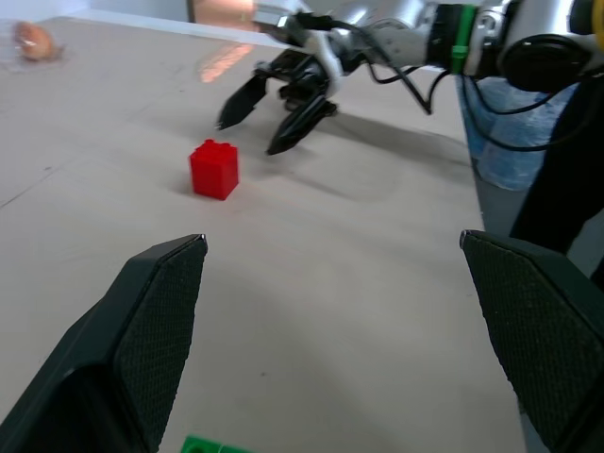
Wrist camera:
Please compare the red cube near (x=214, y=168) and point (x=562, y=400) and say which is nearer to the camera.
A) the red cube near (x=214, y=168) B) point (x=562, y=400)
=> B) point (x=562, y=400)
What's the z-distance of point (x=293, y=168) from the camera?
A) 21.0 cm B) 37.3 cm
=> B) 37.3 cm
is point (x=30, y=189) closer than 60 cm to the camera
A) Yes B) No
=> A) Yes
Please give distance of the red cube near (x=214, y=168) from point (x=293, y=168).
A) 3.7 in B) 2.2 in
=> A) 3.7 in
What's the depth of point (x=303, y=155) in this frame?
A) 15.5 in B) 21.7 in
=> A) 15.5 in
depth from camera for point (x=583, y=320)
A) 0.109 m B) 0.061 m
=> B) 0.061 m
